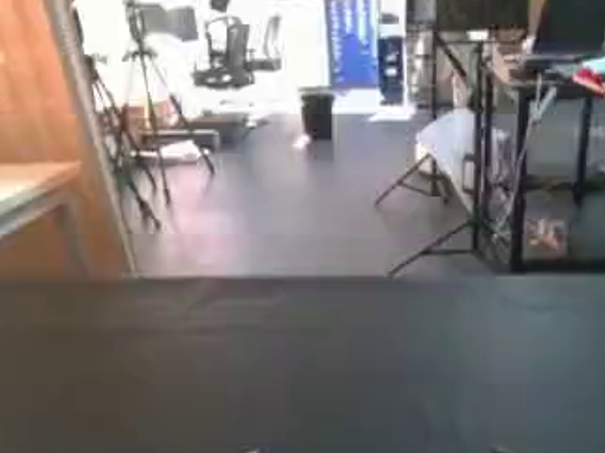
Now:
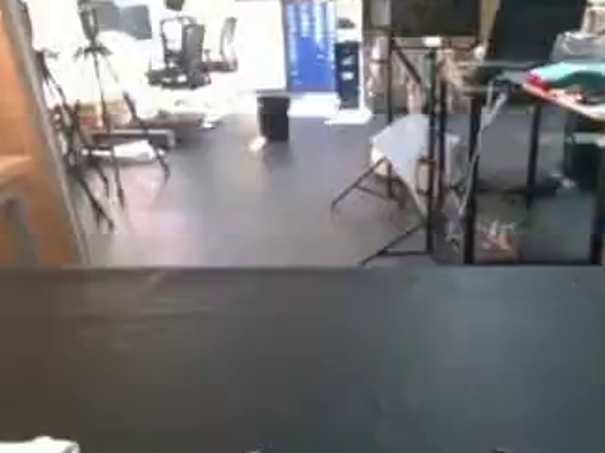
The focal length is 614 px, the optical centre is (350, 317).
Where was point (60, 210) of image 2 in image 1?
[108, 214]
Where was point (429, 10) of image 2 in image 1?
[475, 3]
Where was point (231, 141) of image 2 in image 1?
[275, 140]
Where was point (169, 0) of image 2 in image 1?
[214, 1]
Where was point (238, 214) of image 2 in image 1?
[282, 213]
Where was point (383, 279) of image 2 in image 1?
[424, 289]
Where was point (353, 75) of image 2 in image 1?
[396, 71]
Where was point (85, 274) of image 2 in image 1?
[129, 284]
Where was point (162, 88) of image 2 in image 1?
[207, 89]
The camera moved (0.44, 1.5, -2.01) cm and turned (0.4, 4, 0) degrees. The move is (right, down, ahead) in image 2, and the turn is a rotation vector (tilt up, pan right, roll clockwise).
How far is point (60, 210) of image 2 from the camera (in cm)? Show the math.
Same point in image 1: (108, 214)
Lens distortion: small
Corrected for the turn = (108, 214) rotated by (-0.4, -4, 0) degrees = (57, 215)
Shift in y = 215 - 210 = 5 px, too small to triangulate
Depth ≈ 113.5 cm
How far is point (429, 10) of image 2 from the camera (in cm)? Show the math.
Same point in image 1: (475, 3)
Lens distortion: small
Corrected for the turn = (475, 3) rotated by (-0.4, -4, 0) degrees = (431, 12)
Shift in x = 431 - 429 = 2 px, too small to triangulate
Depth ≈ 209.4 cm
